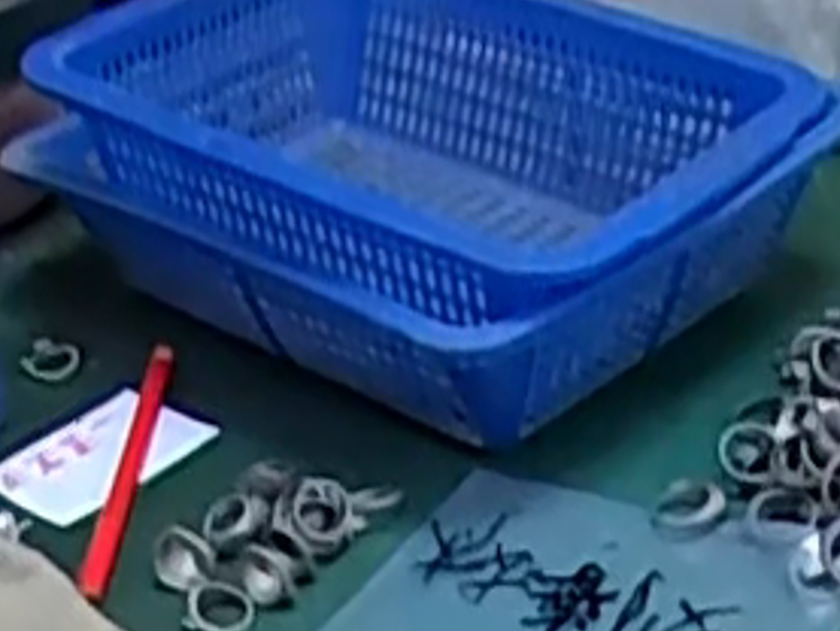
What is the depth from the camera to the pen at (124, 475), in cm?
66.8
